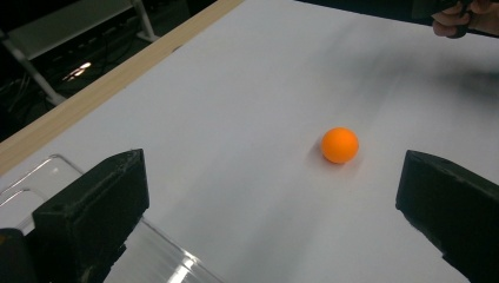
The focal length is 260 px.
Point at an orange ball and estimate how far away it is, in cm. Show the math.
Pixel: (340, 142)
Edge pixels: (321, 145), (358, 145)
Apparent span = 358 - 321 = 37 px
Physical span ≈ 3.8 cm
Distance = focal length × physical span / apparent span = 260 × 3.8 / 37 = 26.7 cm
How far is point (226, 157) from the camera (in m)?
0.320
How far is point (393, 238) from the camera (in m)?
0.244
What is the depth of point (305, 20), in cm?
51.6
